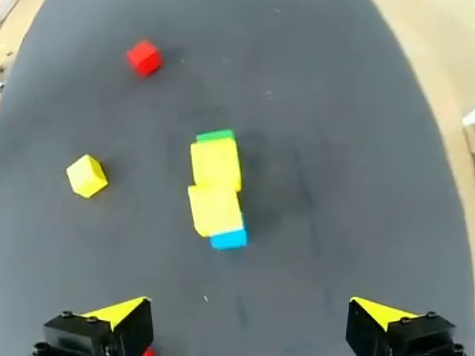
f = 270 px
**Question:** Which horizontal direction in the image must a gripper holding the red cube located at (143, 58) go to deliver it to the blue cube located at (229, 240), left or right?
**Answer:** right

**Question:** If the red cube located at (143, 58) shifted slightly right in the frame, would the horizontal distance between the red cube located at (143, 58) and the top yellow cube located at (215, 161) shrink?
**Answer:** yes

